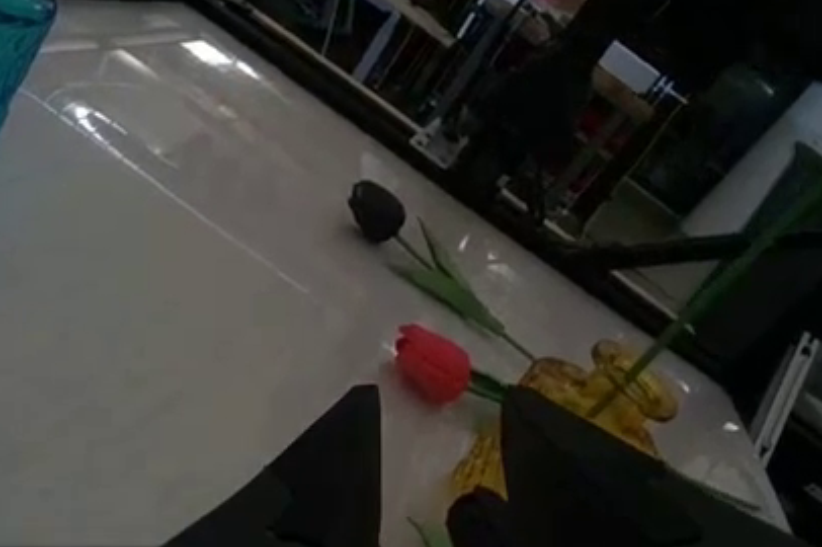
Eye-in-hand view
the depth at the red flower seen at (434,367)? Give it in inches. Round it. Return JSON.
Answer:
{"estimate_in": 14}
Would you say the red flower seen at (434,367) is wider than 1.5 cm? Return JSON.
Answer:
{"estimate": true}
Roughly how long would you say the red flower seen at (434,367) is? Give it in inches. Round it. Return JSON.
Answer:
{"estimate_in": 2}
